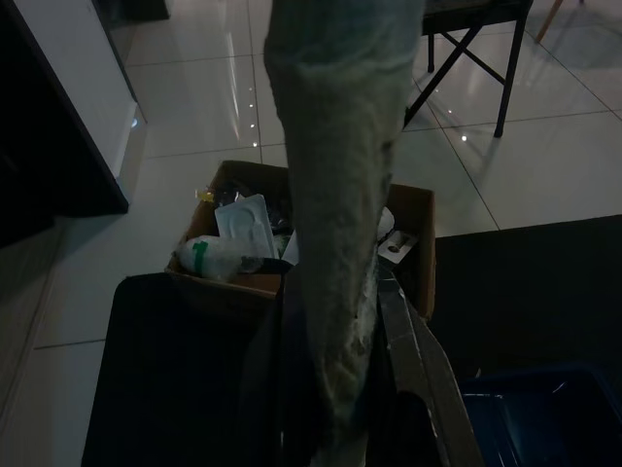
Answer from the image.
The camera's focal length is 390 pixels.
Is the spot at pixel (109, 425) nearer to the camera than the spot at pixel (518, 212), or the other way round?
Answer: the spot at pixel (109, 425)
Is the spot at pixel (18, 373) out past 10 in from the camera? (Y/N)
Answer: Y
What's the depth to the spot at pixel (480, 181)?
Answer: 37.8 in
